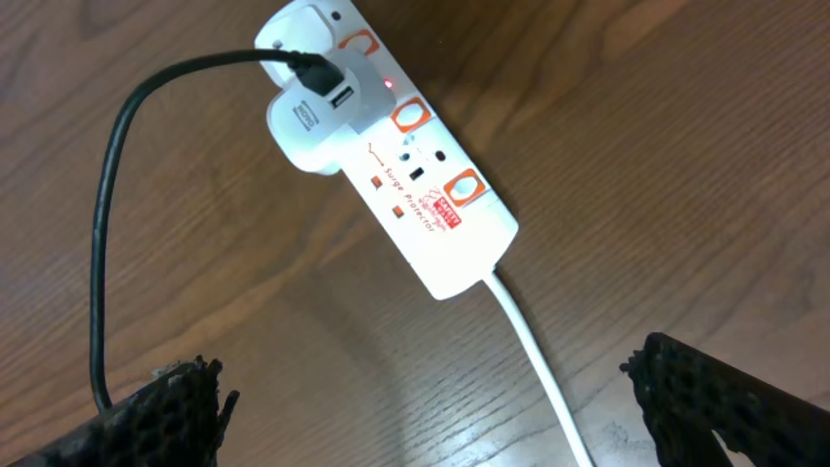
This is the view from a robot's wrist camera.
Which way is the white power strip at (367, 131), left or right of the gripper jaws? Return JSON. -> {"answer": "left"}
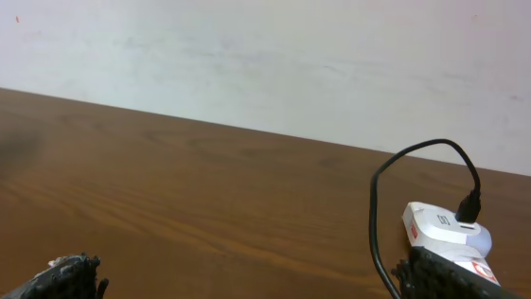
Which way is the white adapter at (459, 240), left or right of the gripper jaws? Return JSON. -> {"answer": "right"}
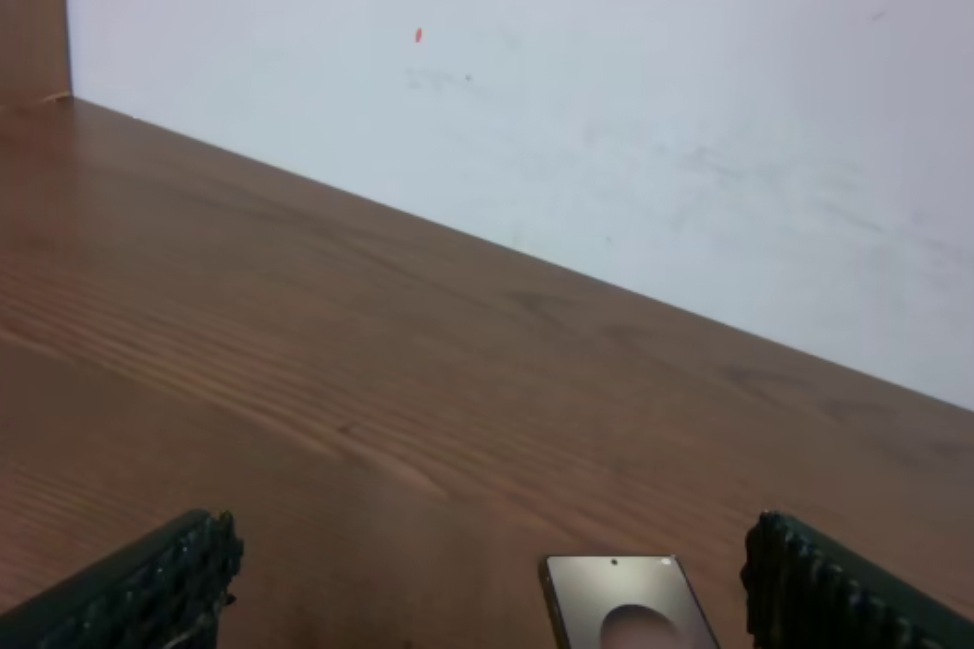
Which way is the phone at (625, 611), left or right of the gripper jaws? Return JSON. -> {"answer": "right"}
